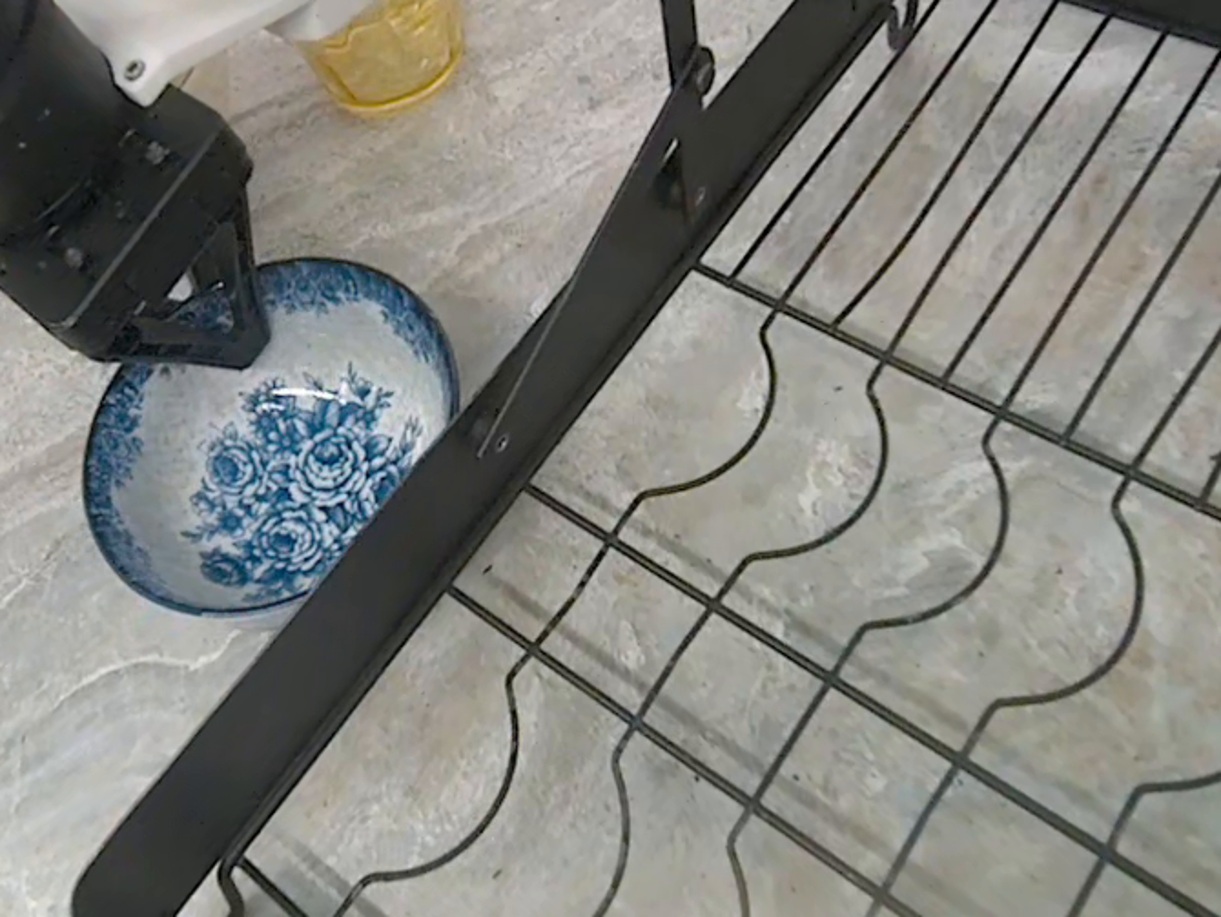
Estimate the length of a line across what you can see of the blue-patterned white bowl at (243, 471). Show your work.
Actual span: about 12.1 cm
Edges: (128, 583), (388, 275)
Span in the image = sqrt((388 - 128)^2 + (583 - 275)^2) = 403 px
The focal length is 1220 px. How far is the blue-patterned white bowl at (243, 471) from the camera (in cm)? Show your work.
Distance = focal length * actual span / span in the image = 1220 * 12.1 / 403 = 36.6 cm
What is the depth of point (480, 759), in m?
0.35
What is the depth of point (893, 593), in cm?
33.8
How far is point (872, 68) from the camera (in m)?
0.42
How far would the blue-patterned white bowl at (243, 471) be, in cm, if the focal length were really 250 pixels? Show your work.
Distance = focal length * actual span / span in the image = 250 * 12.1 / 403 = 7.5 cm
